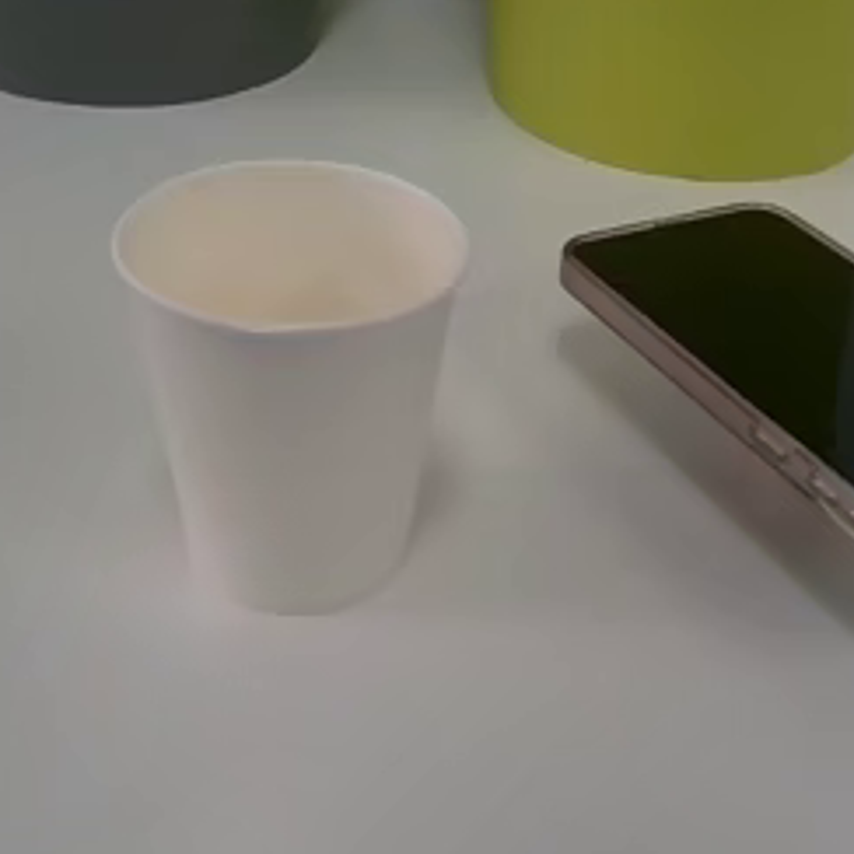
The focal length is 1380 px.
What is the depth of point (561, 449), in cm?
36.9
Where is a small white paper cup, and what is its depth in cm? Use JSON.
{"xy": [292, 358], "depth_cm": 25.7}
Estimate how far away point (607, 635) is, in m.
0.31
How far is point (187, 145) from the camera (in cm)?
50.4
